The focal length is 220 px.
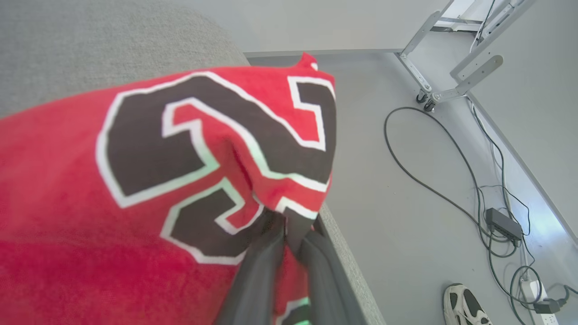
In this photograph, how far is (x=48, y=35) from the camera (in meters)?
0.16
